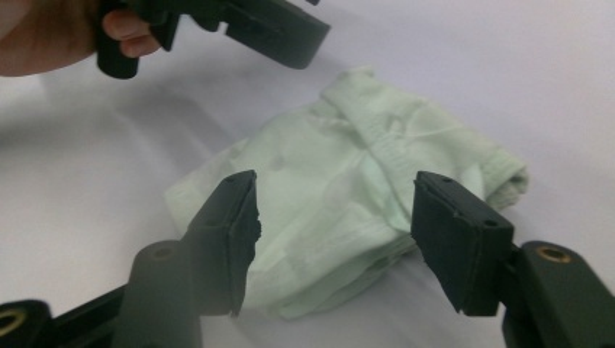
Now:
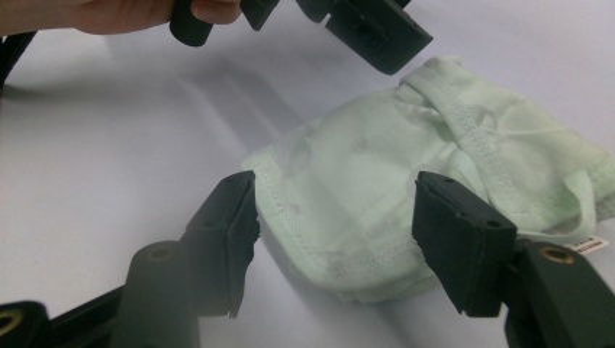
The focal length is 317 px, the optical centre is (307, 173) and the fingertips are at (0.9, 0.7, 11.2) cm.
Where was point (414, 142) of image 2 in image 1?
[328, 154]
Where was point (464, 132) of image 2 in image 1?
[375, 139]
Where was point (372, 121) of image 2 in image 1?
[287, 137]
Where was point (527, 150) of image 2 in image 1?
[432, 149]
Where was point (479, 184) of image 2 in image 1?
[384, 188]
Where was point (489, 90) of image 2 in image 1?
[396, 96]
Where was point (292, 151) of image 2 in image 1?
[215, 175]
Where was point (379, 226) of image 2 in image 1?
[296, 240]
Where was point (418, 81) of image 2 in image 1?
[332, 94]
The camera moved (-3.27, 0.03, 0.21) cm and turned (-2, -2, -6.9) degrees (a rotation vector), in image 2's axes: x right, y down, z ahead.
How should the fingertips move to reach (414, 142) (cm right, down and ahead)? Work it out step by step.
Match in image 1: (328, 154)
Lens distortion: small
Without the rotation = (328, 154) rotated by (2, 2, 6.9) degrees = (342, 146)
Disparity in x = 342 - 414 = -72 px
Pixels from centre = 342 - 307 = 35 px
Depth = (focal length · move right - pixels from centre · move ahead) / disparity = (317 · (-3.27) - 35 · 0.21) / (-72) = (-1036.59 - 7.35) / (-72) = -1043.94 / (-72) = 14.5 cm
Right of the camera = (x - centre x) · depth / focal length = (414 - 307) · 14.5 / 317 = 4.9 cm
Down from the camera = (y - centre y) · depth / focal length = (142 - 173) · 14.5 / 317 = -1.4 cm
Offset = (right, down, depth) - fingertips = (4.9, -1.4, 14.5) - (0.9, 0.7, 11.2) = (4.0, -2.1, 3.3) cm
Between the fingers? no
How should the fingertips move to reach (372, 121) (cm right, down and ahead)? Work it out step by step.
Match in image 1: (287, 137)
Lens distortion: small
Without the rotation = (287, 137) rotated by (2, 2, 6.9) degrees = (303, 124)
Disparity in x = 303 - 372 = -69 px
Pixels from centre = 303 - 307 = -4 px
Depth = (focal length · move right - pixels from centre · move ahead) / disparity = (317 · (-3.27) - (-4) · 0.21) / (-69) = (-1036.59 - (-0.84)) / (-69) = -1035.75 / (-69) = 15.0 cm
Right of the camera = (x - centre x) · depth / focal length = (372 - 307) · 15.0 / 317 = 3.1 cm
Down from the camera = (y - centre y) · depth / focal length = (121 - 173) · 15.0 / 317 = -2.5 cm
Offset = (right, down, depth) - fingertips = (3.1, -2.5, 15.0) - (0.9, 0.7, 11.2) = (2.2, -3.2, 3.8) cm
Between the fingers? no
